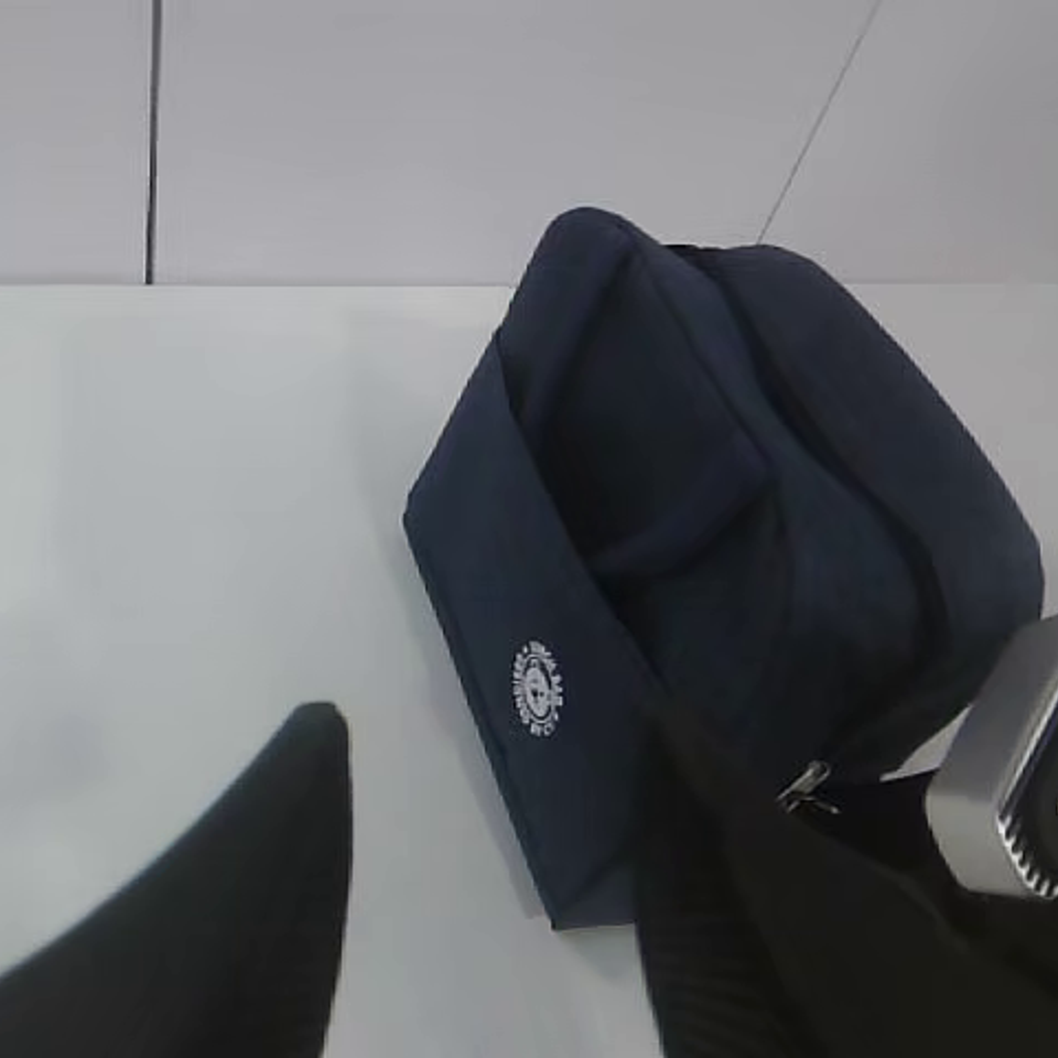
width (the bag at pixel (697, 494)) ... 21.1 cm
